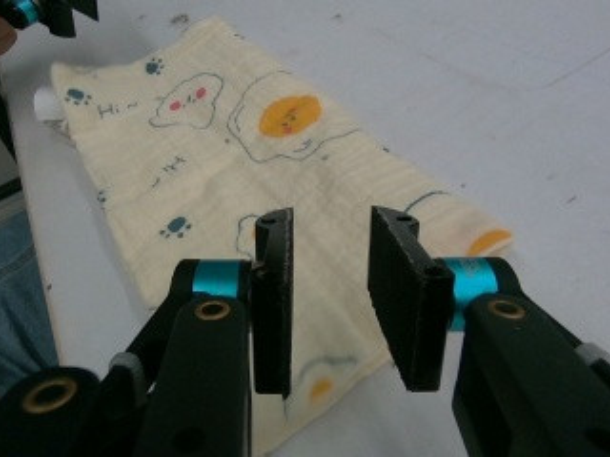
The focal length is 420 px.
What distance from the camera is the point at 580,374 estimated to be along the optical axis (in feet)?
0.18

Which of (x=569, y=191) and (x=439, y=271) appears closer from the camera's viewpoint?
(x=439, y=271)

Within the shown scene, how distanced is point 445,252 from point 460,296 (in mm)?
103

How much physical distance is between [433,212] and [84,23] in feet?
1.40

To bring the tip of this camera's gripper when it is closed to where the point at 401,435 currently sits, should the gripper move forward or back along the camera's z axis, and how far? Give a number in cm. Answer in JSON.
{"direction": "forward", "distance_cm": 2.7}

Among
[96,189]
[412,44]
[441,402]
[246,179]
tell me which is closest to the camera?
[441,402]

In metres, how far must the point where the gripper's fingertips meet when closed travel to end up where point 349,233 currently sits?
0.08

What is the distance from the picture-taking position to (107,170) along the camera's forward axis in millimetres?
261

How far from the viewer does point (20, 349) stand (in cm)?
30.7

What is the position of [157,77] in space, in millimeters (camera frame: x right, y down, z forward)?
(-117, -120, 322)

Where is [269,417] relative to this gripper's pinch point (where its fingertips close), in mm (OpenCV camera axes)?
(-17, 63, 38)

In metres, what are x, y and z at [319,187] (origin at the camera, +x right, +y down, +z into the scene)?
(0.007, -0.021, 0.215)

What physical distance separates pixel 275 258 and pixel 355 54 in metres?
0.24

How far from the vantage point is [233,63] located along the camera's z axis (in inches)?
12.16

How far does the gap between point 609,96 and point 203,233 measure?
0.715 feet

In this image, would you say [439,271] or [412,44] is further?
[412,44]

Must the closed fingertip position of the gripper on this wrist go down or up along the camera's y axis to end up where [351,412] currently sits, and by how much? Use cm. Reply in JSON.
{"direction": "down", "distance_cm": 5.9}

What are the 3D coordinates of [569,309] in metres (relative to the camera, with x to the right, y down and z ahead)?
(0.096, 0.030, 0.154)

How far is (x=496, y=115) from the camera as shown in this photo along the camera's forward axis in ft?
0.73

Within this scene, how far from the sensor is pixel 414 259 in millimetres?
80

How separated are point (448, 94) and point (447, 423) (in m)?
0.18

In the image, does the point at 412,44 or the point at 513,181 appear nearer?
the point at 513,181

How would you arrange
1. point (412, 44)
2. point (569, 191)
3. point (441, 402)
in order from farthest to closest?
point (412, 44) > point (569, 191) > point (441, 402)

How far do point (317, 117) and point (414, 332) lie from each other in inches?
7.64

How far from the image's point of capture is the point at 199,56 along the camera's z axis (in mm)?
327

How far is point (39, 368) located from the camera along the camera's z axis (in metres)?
0.31

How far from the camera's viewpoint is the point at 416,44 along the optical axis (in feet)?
0.91
